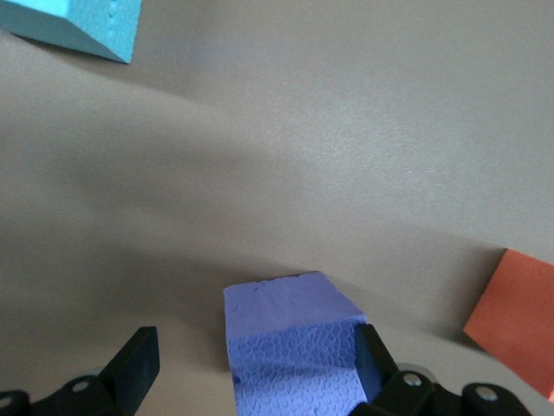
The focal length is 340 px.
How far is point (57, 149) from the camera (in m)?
0.175
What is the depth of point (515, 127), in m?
0.191
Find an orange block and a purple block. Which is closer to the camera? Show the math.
Orange block: at (511, 322), depth: about 18.4 cm
Purple block: at (289, 325), depth: about 14.0 cm
Compare the depths: 14.0 < 18.4
Closer: purple block
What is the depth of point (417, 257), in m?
0.200
